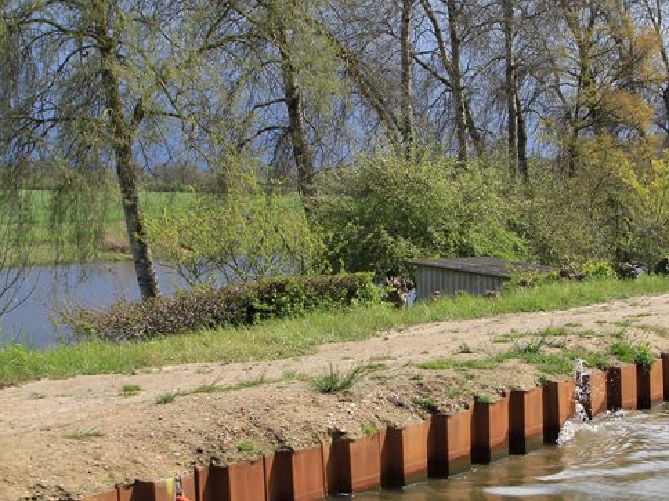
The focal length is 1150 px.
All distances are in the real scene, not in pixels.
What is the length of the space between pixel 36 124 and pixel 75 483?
17.4 meters

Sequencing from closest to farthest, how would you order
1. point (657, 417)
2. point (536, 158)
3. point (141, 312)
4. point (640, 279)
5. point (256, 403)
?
point (256, 403)
point (657, 417)
point (141, 312)
point (640, 279)
point (536, 158)

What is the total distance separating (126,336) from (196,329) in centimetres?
84

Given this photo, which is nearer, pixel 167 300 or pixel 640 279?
pixel 167 300

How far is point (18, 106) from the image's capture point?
74.4 ft

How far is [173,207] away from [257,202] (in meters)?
2.60

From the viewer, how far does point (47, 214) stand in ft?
75.9

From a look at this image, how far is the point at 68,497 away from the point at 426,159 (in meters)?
17.2

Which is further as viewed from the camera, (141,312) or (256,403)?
(141,312)

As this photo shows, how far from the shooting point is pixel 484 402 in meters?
8.72

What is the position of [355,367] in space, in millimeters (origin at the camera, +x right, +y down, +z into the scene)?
(168, 917, 8958)

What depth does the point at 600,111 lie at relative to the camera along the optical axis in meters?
36.9

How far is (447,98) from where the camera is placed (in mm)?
35592

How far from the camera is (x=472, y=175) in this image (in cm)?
2354

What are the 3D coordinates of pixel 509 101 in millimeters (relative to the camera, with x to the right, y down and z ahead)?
(5279, -4491, 34769)

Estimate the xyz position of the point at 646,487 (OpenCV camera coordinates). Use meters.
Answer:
(2.21, 1.68, 7.94)

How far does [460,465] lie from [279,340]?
3.51 meters

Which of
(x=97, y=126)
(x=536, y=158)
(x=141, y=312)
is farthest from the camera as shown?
(x=536, y=158)

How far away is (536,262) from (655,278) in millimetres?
4235

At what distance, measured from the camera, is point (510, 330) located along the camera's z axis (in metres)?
11.8

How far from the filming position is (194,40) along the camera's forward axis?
2438 centimetres

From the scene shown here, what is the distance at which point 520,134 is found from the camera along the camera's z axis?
35980mm

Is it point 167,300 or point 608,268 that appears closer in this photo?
point 167,300
